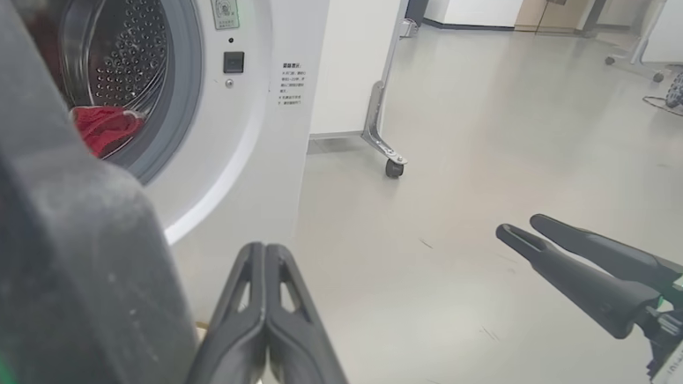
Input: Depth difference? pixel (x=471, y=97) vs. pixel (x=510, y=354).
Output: about 1.21 meters
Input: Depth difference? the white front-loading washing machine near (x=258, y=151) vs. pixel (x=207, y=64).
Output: about 0.07 meters
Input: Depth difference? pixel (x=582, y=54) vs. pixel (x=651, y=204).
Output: about 1.81 meters
